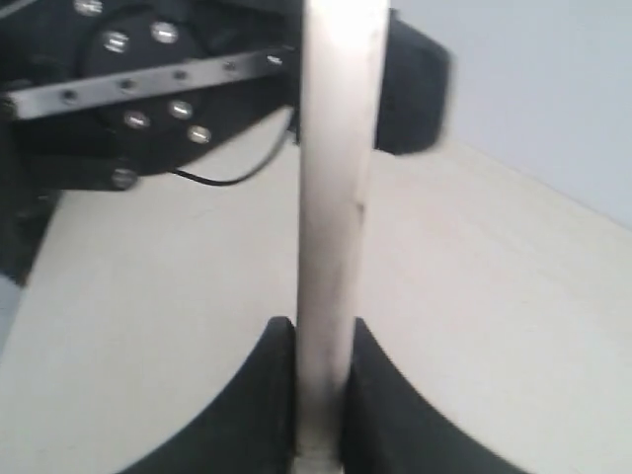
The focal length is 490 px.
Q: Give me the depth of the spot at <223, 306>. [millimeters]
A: Approx. 607 mm
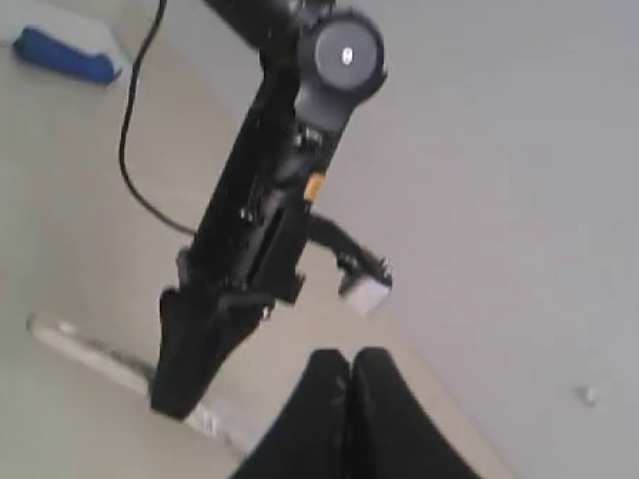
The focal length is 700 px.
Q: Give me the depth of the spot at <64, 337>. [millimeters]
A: Approx. 616 mm
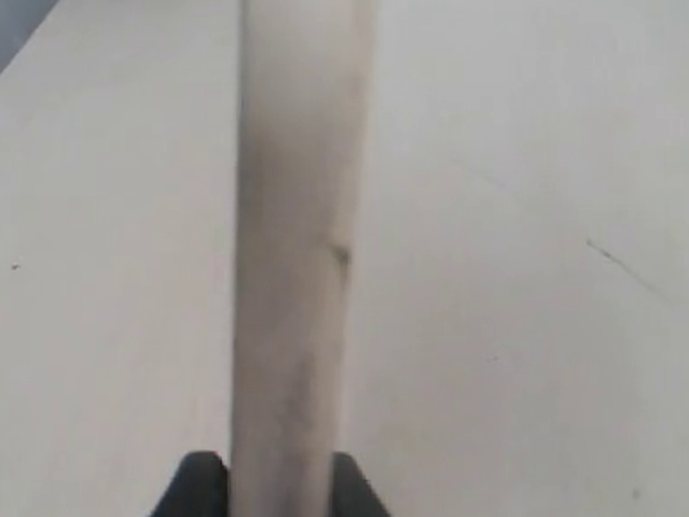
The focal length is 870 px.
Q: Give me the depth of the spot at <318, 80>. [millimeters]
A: Approx. 68 mm
